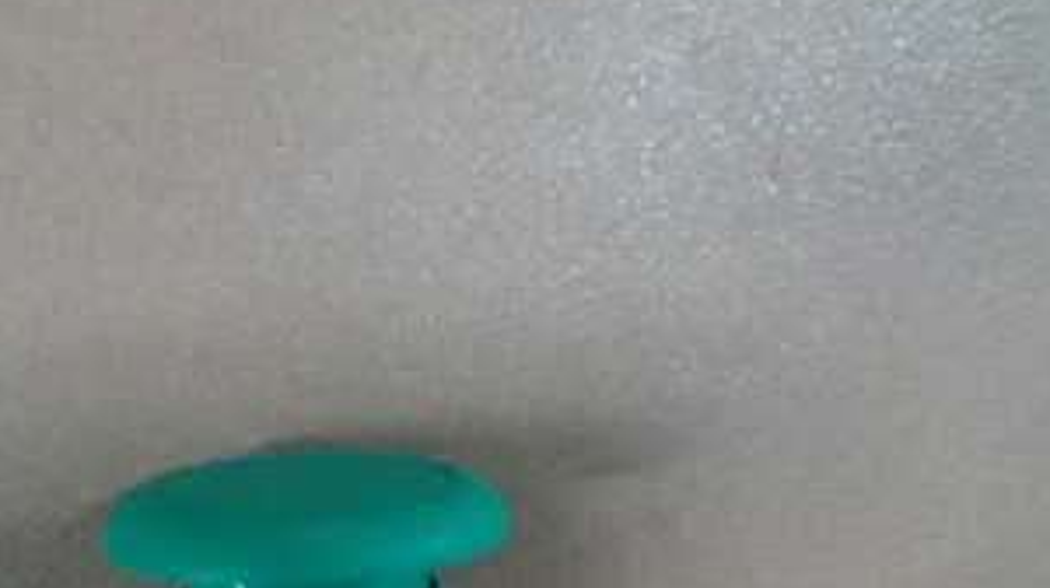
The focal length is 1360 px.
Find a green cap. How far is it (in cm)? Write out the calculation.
Location: (288, 544)
Opposite edges: (106, 546), (491, 546)
Size in the image = 491 - 106 = 385 px
Real size ≈ 3.7 cm
Depth = focal length × real size / size in the image = 1360 × 3.7 / 385 = 13.1 cm
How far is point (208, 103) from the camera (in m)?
0.145
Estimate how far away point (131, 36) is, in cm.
14.4
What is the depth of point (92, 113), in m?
0.145
